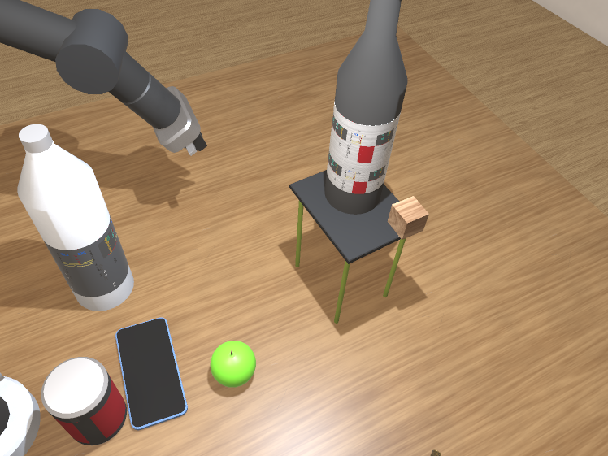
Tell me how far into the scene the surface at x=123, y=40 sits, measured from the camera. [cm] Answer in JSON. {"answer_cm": 65.2}
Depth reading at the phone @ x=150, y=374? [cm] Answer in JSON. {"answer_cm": 73.1}
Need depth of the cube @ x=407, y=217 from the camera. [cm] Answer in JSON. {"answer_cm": 65.1}
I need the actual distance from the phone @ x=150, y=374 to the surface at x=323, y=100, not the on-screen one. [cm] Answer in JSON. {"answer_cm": 67.2}
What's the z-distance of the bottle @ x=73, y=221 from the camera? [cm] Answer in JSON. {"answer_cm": 64.1}
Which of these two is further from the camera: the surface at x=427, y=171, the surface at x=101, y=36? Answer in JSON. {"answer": "surface at x=427, y=171"}
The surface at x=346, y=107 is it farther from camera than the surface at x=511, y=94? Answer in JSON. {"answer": false}
